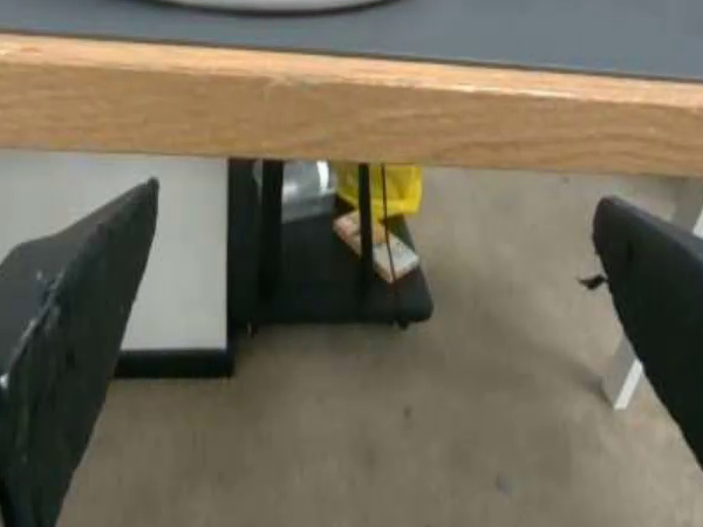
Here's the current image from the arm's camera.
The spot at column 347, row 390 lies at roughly 45.7 inches from the camera.
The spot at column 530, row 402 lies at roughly 47.5 inches from the camera.
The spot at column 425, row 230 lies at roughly 61.4 inches from the camera.
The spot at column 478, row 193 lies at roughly 67.6 inches from the camera.
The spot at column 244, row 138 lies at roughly 7.1 inches from the camera.
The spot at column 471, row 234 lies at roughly 62.1 inches from the camera.
